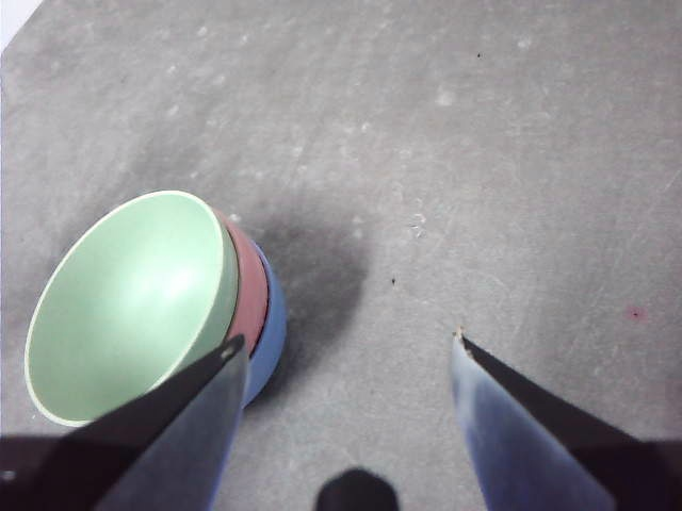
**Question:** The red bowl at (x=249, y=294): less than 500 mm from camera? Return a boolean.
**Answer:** True

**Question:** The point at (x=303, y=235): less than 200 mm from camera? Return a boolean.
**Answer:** False

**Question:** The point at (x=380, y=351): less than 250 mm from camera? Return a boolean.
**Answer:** False

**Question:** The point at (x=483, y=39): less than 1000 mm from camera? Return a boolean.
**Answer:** True

